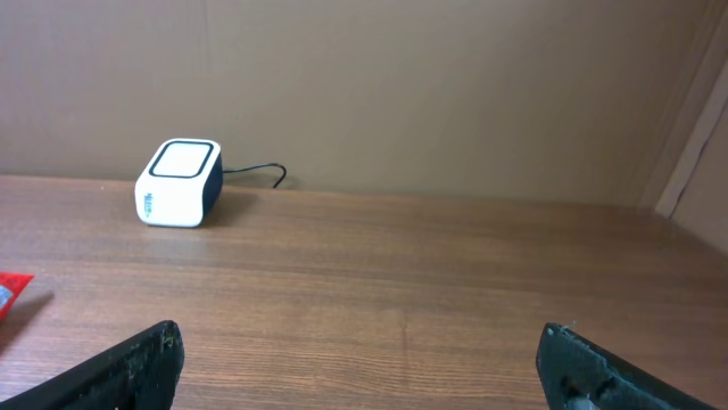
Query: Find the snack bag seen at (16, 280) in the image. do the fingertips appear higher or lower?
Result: lower
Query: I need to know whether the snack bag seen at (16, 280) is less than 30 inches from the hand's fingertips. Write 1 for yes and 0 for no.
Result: 1
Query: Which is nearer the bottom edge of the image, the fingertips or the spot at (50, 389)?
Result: the spot at (50, 389)
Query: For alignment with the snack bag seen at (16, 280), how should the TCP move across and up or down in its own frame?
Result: left 12.7 inches / down 5.4 inches
